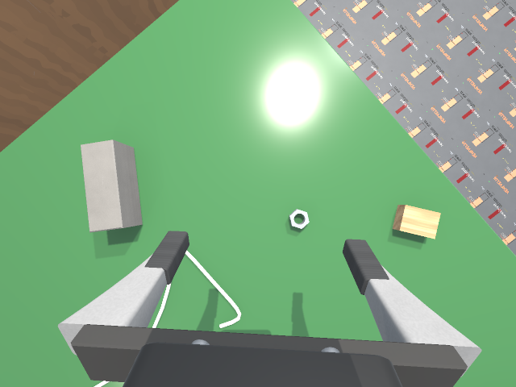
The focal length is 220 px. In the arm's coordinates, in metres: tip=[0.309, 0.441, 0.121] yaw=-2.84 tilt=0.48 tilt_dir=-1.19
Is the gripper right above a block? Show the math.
Block: pixel (416, 221)
Where the gripper would land: (269, 219)
Gap right in the image ~ 0.154 m
Gap up in the image ~ 0.007 m
Image right, in the arm's axes = (cos(yaw), sin(yaw)) = (cos(-2.84), sin(-2.84)) = (-0.955, -0.297)
Image up, in the arm's axes = (-sin(yaw), cos(yaw)) = (0.297, -0.955)
Move = gap right * image right + gap up * image up = 0.154 * (-0.955, -0.297) + 0.007 * (0.297, -0.955) = (-0.145, -0.052) m
New position = tip + move = (0.309, 0.441) + (-0.145, -0.052) = (0.164, 0.389) m
Length of the move = sqrt((-0.145)**2 + (-0.052)**2) = 0.154 m
Lined up (within 0.02 m)? 0.154 >= 0.02, so no
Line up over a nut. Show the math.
Nut: pixel (303, 222)
Where the gripper would land: (269, 219)
Gap right in the image ~ 0.037 m
Gap up in the image ~ -0.001 m
Image right, in the arm's axes = (cos(yaw), sin(yaw)) = (cos(-2.84), sin(-2.84)) = (-0.955, -0.297)
Image up, in the arm's axes = (-sin(yaw), cos(yaw)) = (0.297, -0.955)
Move = gap right * image right + gap up * image up = 0.037 * (-0.955, -0.297) + (-0.001) * (0.297, -0.955) = (-0.036, -0.010) m
New position = tip + move = (0.309, 0.441) + (-0.036, -0.010) = (0.273, 0.431) m
Length of the move = sqrt((-0.036)**2 + (-0.010)**2) = 0.037 m
Already lined up (within 0.02 m)? 0.037 >= 0.02, so no
